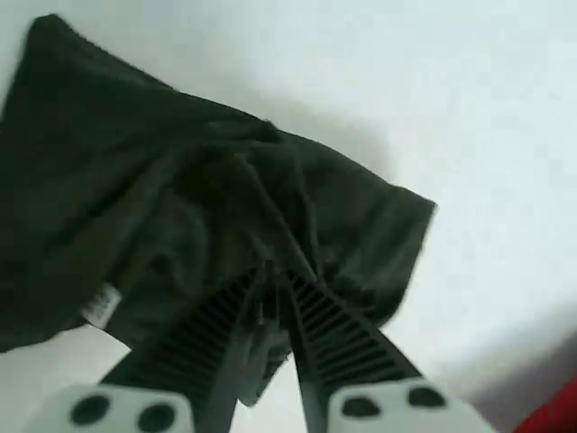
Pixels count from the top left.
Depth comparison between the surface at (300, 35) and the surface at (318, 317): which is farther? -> surface at (300, 35)
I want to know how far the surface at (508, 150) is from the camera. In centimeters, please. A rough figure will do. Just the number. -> 20
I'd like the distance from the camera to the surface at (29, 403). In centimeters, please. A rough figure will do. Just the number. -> 21
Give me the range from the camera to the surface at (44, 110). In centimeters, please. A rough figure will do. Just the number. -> 19
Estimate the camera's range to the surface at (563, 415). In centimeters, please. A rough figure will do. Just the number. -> 19
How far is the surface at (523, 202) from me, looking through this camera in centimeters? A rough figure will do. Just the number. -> 20
